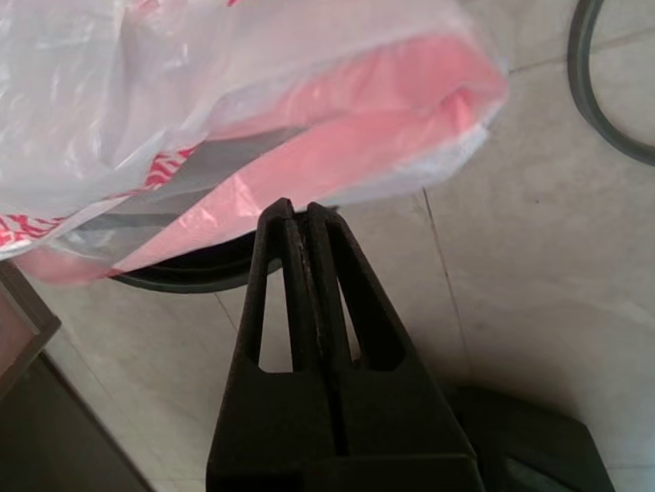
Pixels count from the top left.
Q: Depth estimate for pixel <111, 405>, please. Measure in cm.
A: Around 87.7 cm.
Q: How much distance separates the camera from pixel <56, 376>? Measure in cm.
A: Its depth is about 83.7 cm.
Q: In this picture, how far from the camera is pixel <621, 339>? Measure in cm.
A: Maybe 64.1 cm.
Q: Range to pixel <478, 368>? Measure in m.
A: Somewhere near 0.698 m.
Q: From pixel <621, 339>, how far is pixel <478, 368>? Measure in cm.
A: About 16.7 cm.
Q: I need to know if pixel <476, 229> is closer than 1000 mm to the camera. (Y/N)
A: Y.
